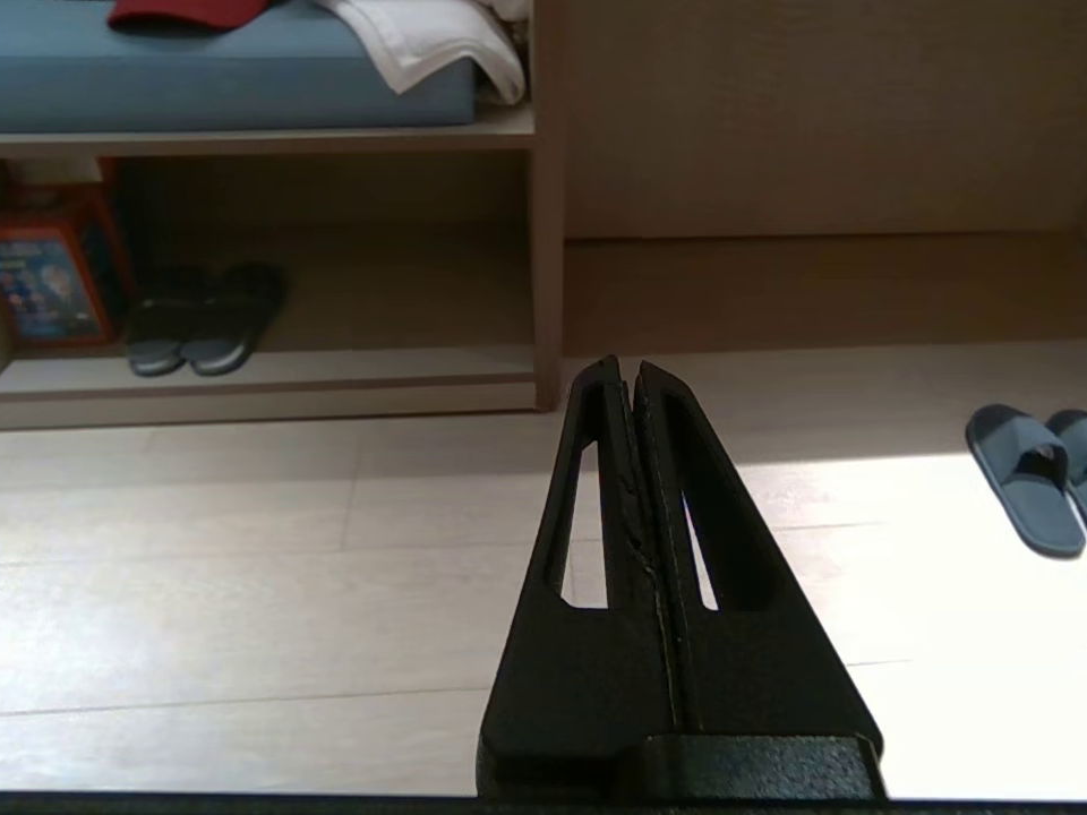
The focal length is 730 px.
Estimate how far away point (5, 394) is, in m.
1.028
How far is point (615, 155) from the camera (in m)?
1.414
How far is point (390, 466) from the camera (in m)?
1.035
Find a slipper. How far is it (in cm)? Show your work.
Location: (1019, 454)
Edge pixels: (993, 405), (1077, 554)
Span in the image = √((1077 - 993)² + (554 - 405)²) = 171 px
Physical span ≈ 24.9 cm
Depth = focal length × physical span / span in the image = 730 × 24.9 / 171 = 106.3 cm
